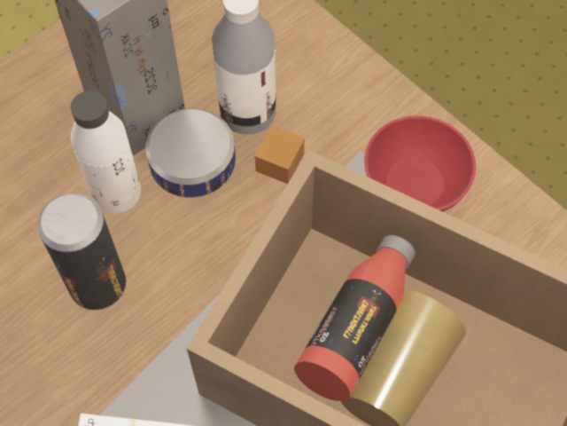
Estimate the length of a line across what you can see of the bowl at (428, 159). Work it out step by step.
Real size ≈ 10.3 cm
Endpoints: (373, 134), (473, 180)
Apparent size = √((473 − 373)² + (180 − 134)²) = 110 px
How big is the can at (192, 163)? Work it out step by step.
Real size ≈ 8.7 cm
Endpoints: (184, 109), (197, 196)
Apparent size = √((197 − 184)² + (196 − 109)²) = 88 px
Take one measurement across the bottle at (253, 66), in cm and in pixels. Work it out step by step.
Real size ≈ 5.5 cm
Endpoints: (215, 67), (275, 66)
Apparent size = √((275 − 215)² + (67 − 66)²) = 60 px
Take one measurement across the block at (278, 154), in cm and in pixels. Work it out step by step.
Real size ≈ 4.6 cm
Endpoints: (270, 177), (288, 132)
Apparent size = √((288 − 270)² + (177 − 132)²) = 48 px
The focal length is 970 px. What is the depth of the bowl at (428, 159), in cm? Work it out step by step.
Distance from the camera = focal length × real size ÷ apparent size = 970 × 10.3 ÷ 110 = 90.8 cm
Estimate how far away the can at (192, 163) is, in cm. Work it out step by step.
Distance from the camera = focal length × real size ÷ apparent size = 970 × 8.7 ÷ 88 = 95.9 cm
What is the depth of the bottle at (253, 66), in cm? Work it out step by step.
Distance from the camera = focal length × real size ÷ apparent size = 970 × 5.5 ÷ 60 = 88.9 cm
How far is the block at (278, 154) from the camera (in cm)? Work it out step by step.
Distance from the camera = focal length × real size ÷ apparent size = 970 × 4.6 ÷ 48 = 93.0 cm
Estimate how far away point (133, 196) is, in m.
0.922
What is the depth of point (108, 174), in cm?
86.6
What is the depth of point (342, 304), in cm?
76.1
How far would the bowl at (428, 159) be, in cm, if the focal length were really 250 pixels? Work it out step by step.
Distance from the camera = focal length × real size ÷ apparent size = 250 × 10.3 ÷ 110 = 23.4 cm
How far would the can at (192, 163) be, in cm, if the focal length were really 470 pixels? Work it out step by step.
Distance from the camera = focal length × real size ÷ apparent size = 470 × 8.7 ÷ 88 = 46.5 cm
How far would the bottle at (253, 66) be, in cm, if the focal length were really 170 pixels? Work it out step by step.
Distance from the camera = focal length × real size ÷ apparent size = 170 × 5.5 ÷ 60 = 15.6 cm
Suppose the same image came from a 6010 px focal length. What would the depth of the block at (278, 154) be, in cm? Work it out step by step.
Distance from the camera = focal length × real size ÷ apparent size = 6010 × 4.6 ÷ 48 = 576.0 cm
